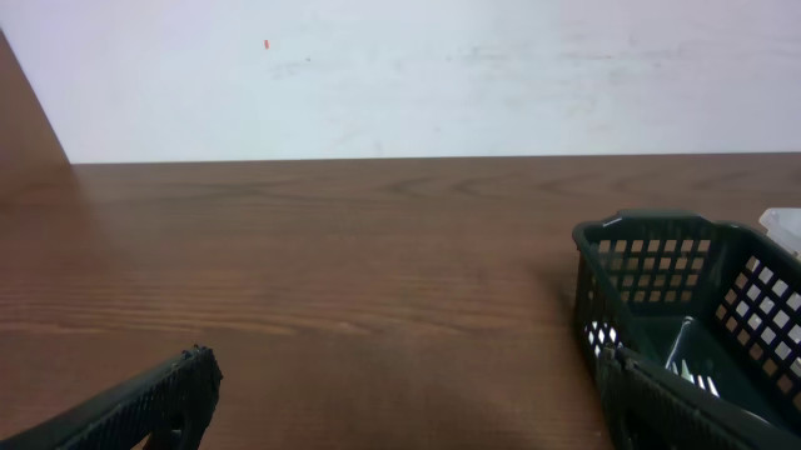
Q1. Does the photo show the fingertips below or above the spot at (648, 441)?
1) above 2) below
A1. 1)

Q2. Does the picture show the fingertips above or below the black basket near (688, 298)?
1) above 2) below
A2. 2)

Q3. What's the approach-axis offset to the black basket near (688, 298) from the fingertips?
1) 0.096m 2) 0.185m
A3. 2)

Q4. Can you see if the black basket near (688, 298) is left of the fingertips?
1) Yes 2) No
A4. 2)

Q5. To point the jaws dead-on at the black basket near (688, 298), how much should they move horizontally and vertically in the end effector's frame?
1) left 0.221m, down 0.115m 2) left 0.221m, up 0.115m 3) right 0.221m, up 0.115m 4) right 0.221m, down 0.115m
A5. 4)

